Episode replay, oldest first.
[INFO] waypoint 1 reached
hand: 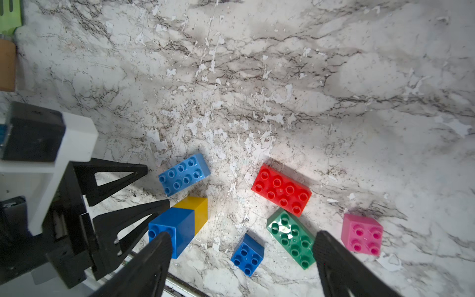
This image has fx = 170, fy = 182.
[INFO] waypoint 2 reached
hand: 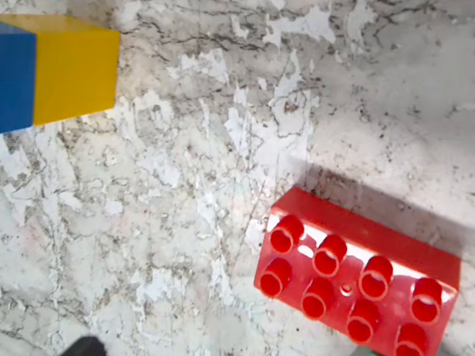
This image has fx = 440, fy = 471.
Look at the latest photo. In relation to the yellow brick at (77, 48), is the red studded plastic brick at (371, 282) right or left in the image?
right

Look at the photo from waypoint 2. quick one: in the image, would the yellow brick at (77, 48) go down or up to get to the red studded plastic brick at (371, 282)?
down

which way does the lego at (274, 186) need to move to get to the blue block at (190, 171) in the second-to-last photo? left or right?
left

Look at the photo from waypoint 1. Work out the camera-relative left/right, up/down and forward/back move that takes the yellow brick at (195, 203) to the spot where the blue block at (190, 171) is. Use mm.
7 to the left, 39 up and 1 forward

